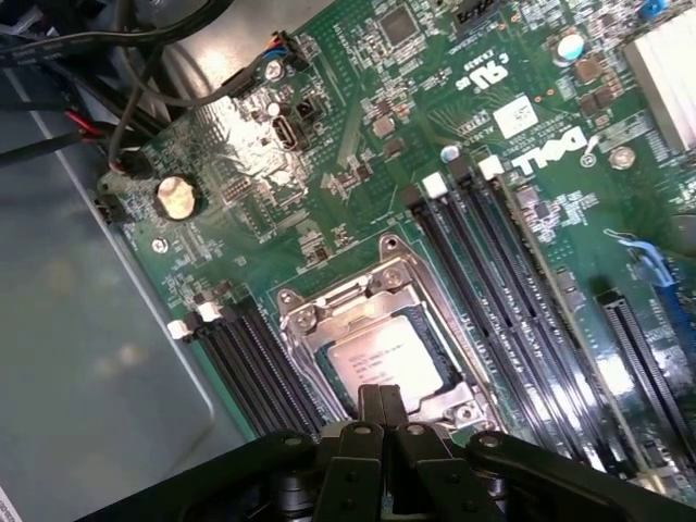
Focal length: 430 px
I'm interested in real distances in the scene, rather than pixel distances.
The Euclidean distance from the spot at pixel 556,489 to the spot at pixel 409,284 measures 10.6 centimeters.
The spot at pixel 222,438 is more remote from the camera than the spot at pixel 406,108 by 4.6 centimeters.
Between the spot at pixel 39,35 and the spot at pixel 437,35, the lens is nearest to the spot at pixel 437,35.
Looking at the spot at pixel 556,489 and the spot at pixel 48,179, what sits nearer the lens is the spot at pixel 556,489.
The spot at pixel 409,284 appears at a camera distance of 18.2 centimeters.
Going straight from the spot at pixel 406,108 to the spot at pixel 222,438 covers 18.1 centimeters.
